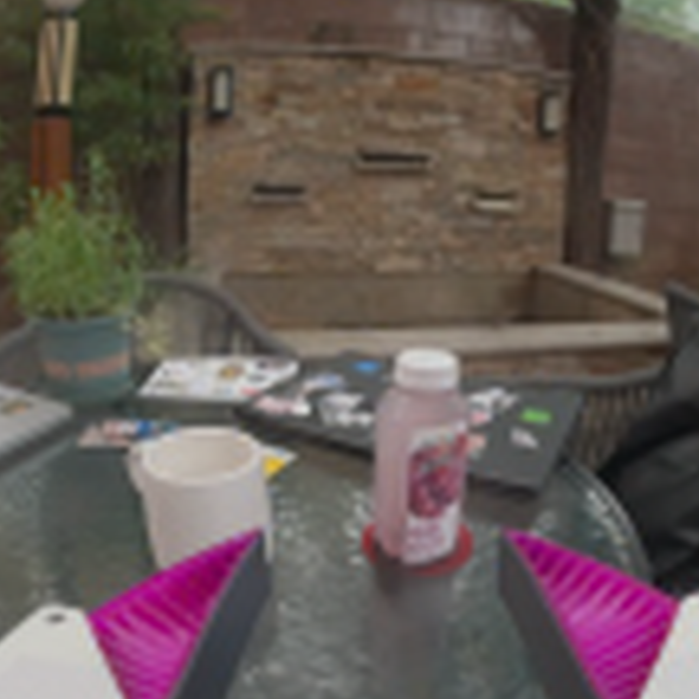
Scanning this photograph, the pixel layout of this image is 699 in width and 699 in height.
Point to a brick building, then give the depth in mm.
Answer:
(391, 145), 3448 mm

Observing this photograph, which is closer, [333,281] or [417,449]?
[417,449]

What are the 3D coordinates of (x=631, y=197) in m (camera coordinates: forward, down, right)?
(3.643, -1.091, 2.036)

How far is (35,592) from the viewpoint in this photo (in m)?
0.304

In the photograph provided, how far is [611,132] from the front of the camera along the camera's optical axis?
348.7 centimetres

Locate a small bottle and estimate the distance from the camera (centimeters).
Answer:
[423,462], 35.6 centimeters

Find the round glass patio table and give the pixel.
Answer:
[55, 566]

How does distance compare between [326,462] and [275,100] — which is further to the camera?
[275,100]

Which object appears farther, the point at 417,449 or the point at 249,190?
the point at 249,190

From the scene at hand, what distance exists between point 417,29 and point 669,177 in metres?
2.186

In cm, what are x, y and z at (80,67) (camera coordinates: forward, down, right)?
(247.0, -144.8, -145.5)

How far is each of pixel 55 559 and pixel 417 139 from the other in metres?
3.520

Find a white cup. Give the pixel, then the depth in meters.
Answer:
[210,495], 0.334 meters

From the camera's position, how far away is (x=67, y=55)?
2.205 metres

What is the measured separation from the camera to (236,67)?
316.7 cm

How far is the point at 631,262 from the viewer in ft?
12.404

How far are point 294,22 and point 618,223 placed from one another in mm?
2625

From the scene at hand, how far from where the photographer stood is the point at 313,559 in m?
0.368

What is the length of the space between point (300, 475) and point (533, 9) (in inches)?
156.53

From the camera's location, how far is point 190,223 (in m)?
3.412

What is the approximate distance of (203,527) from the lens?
34.1cm
